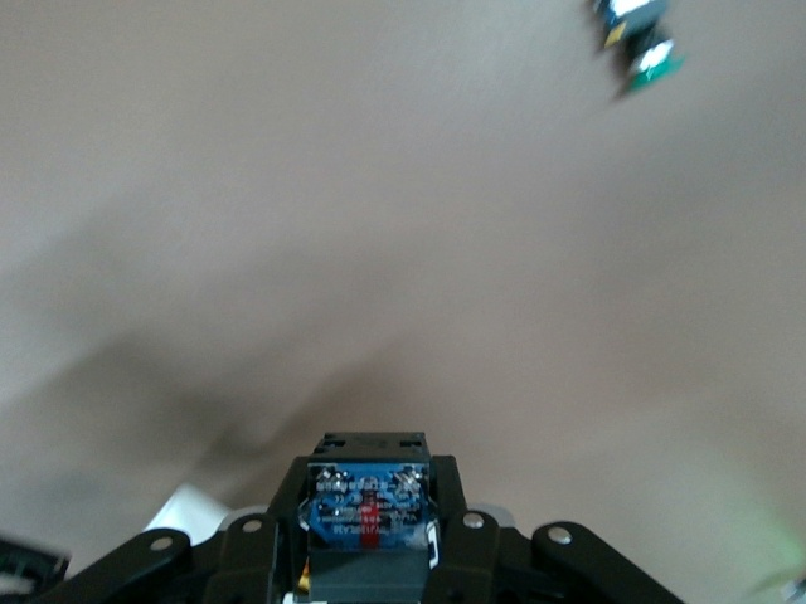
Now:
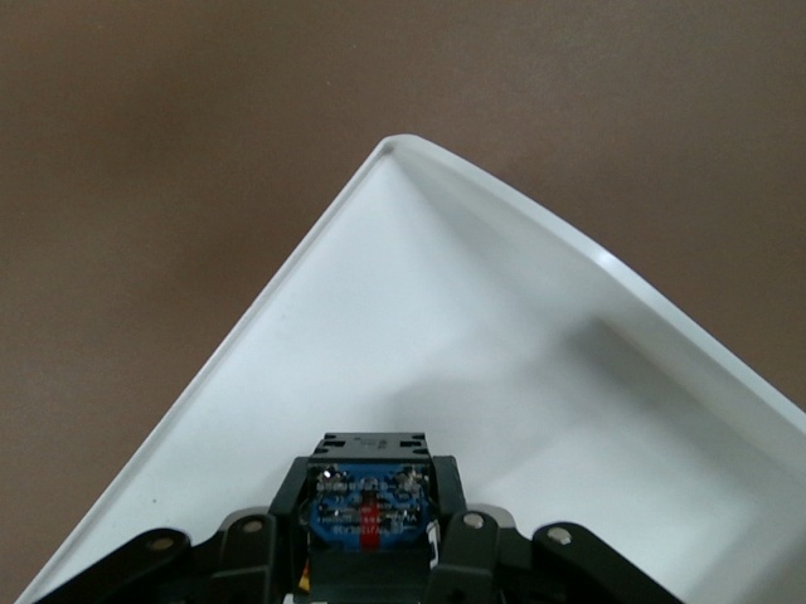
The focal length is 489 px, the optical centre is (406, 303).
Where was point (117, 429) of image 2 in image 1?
[61, 509]
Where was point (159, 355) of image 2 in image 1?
[86, 466]
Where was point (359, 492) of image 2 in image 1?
moved
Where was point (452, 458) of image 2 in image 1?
on the gripper
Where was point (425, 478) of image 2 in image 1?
on the gripper
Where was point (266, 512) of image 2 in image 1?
on the gripper
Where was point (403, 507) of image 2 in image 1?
moved
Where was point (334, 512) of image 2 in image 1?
moved
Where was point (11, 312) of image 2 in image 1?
out of view
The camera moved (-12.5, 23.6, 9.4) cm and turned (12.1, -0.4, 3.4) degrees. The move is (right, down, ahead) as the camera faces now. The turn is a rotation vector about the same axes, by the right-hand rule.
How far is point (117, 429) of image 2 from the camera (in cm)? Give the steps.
In image 1: (61, 509)
Lens distortion: small
Without the rotation = (61, 509) rotated by (-12.1, 0.4, -3.4) degrees = (40, 667)
Parallax in y = 667 − 429 = 238 px
Pixels from centre = 667 − 303 = 364 px
Depth = (focal length × move down − pixels from centre × move ahead) ÷ parallax = (489 × 23.6 − 364 × 9.4) ÷ 238 = (11540.4 − 3421.6) ÷ 238 = 8118.8 ÷ 238 = 34.1 cm
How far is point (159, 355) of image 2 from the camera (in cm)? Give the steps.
In image 1: (86, 466)
Lens distortion: small
Without the rotation = (86, 466) rotated by (-12.1, 0.4, -3.4) degrees = (72, 612)
Parallax in y = 612 − 355 = 257 px
Pixels from centre = 612 − 303 = 309 px
Depth = (focal length × move down − pixels from centre × move ahead) ÷ parallax = (489 × 23.6 − 309 × 9.4) ÷ 257 = (11540.4 − 2904.6) ÷ 257 = 8635.8 ÷ 257 = 33.6 cm
